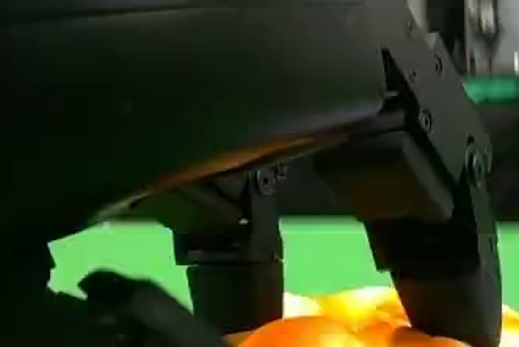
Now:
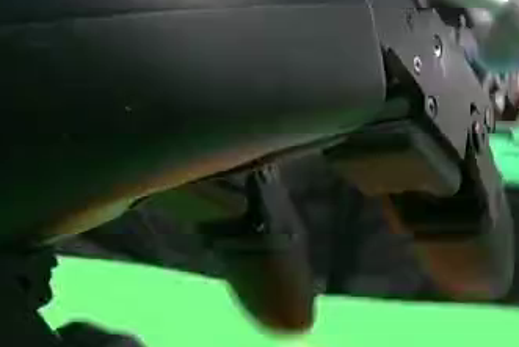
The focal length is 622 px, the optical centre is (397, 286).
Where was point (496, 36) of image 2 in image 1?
out of view
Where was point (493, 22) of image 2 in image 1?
out of view
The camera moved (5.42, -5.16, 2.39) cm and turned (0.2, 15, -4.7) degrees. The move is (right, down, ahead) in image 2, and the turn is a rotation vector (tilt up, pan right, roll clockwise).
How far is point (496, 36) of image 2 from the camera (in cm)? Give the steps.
Same point in image 1: out of view, so can't triangulate
Depth ≈ 158.8 cm
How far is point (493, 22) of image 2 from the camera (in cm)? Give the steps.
Same point in image 1: out of view, so can't triangulate
Depth ≈ 156.1 cm
